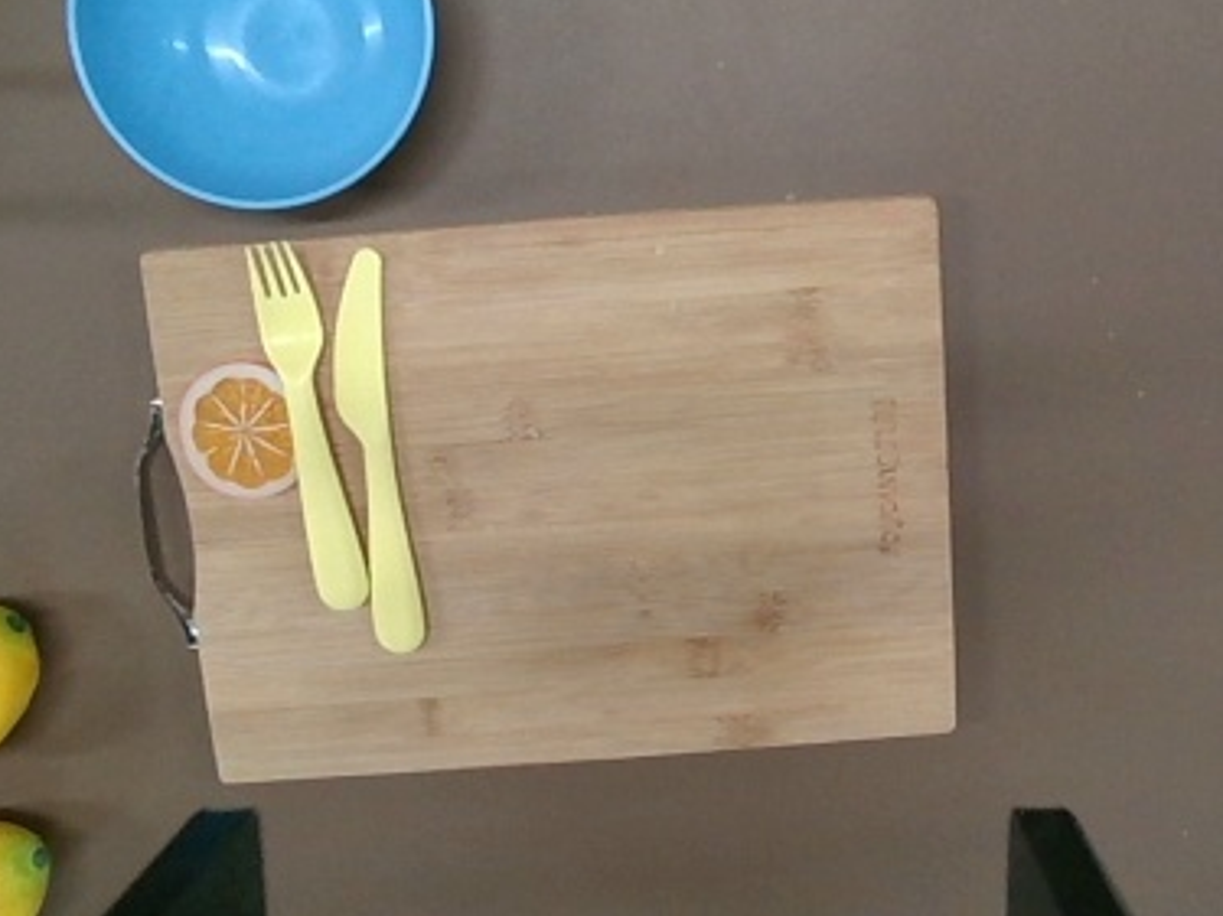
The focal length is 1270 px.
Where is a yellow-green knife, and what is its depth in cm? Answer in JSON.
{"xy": [363, 347], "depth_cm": 52.5}
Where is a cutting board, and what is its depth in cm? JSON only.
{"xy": [676, 418], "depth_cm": 53.6}
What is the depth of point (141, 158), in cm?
47.3
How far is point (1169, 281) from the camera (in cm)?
54.4
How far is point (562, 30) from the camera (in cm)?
52.1
